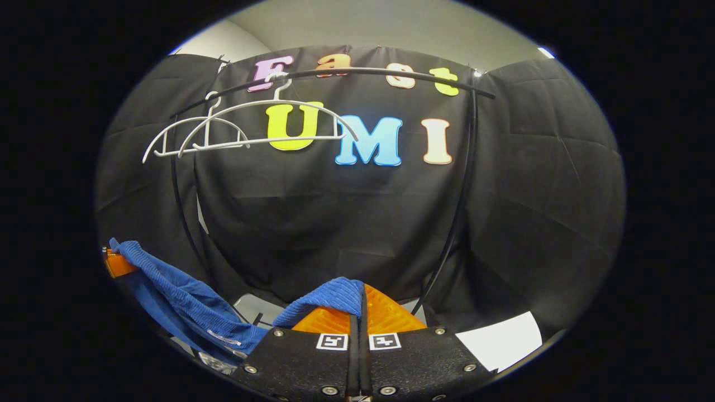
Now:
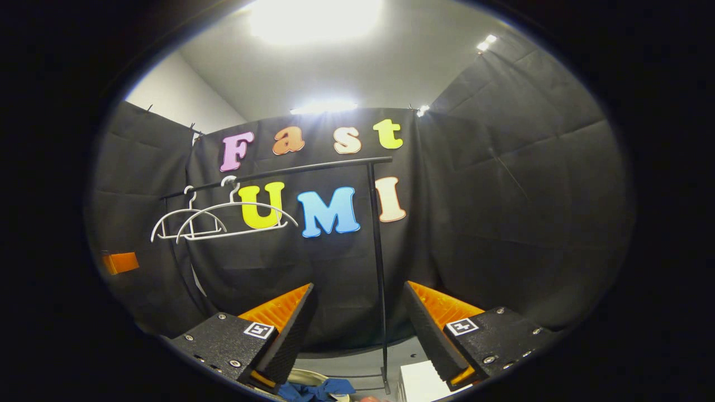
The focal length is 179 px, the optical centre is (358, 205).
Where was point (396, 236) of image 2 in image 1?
[436, 182]
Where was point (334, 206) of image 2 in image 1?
[377, 135]
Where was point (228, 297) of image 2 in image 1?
[233, 232]
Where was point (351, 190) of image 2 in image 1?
[398, 122]
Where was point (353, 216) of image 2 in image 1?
[396, 149]
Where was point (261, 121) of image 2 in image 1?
[304, 48]
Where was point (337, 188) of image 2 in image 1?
[383, 117]
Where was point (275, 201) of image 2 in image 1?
[309, 121]
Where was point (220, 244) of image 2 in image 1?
[235, 167]
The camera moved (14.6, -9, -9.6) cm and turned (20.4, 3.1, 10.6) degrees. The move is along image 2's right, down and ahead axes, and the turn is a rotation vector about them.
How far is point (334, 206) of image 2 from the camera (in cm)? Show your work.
Match in image 1: (377, 135)
Lens distortion: too large to triangulate
Depth ≈ 104.3 cm
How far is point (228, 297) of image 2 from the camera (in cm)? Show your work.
Match in image 1: (233, 232)
Lens distortion: too large to triangulate
Depth ≈ 79.4 cm
